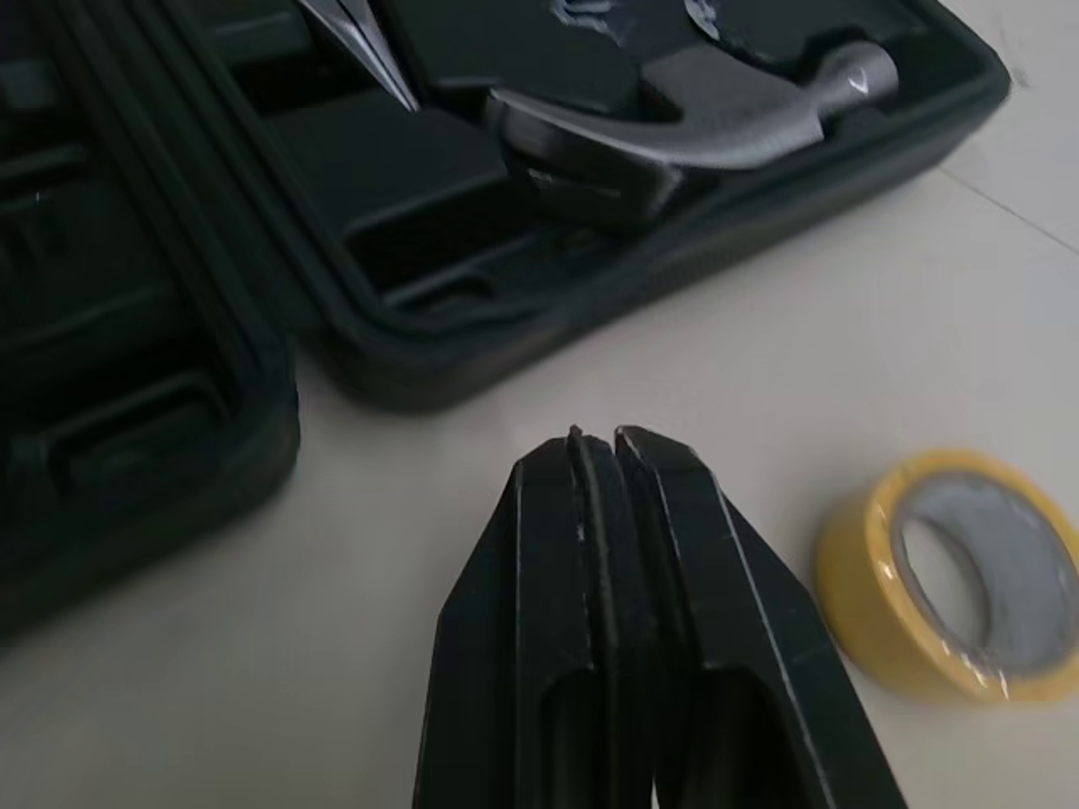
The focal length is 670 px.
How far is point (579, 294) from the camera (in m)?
0.131
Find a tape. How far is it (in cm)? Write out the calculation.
Location: (946, 572)
Endpoints: (947, 452), (947, 700)
Apparent size = 700 - 452 = 248 px
Physical size ≈ 4.8 cm
Distance from the camera = focal length · physical size / apparent size = 670 · 4.8 / 248 = 13.0 cm
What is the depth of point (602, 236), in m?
0.148
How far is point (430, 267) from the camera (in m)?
0.135
